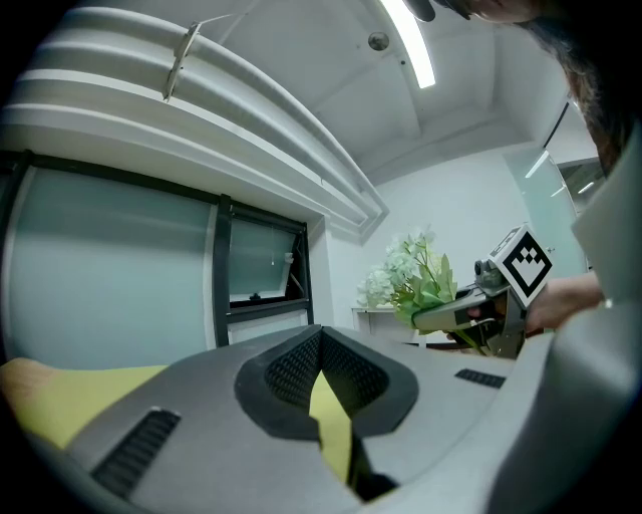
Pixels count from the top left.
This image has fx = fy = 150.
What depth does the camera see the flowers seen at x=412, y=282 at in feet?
0.6
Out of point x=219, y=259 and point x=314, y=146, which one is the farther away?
point x=314, y=146
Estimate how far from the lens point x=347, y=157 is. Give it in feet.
3.3
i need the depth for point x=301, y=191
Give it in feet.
4.5
